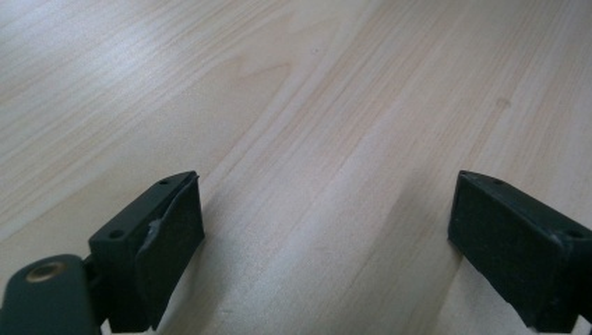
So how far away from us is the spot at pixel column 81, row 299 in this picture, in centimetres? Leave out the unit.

5.2

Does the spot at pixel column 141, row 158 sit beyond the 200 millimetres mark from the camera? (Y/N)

N.

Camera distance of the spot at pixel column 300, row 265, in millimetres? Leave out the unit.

98

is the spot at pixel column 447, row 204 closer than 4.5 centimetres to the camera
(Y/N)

N.

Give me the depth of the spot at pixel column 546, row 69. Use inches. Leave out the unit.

5.5

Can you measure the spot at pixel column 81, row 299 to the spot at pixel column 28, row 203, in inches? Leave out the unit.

3.3

